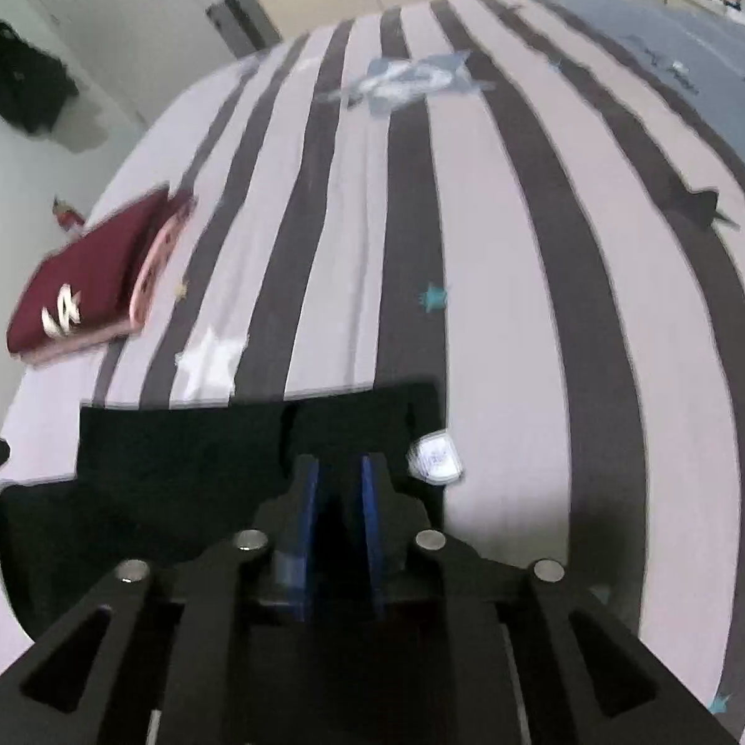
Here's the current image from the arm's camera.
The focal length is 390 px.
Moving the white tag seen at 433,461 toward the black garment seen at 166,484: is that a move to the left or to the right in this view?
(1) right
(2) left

2

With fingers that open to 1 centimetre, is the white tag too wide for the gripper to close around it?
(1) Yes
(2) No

1

